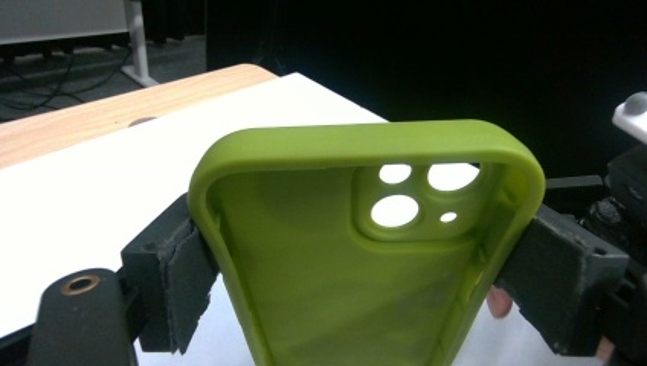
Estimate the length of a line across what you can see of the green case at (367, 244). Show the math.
True size ≈ 7.2 cm
Edge pixels: (212, 250), (516, 240)
Apparent size = √((516 - 212)² + (250 - 240)²) = 304 px
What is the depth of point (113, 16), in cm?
146.9
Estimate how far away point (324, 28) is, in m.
1.298
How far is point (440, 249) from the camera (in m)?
0.088
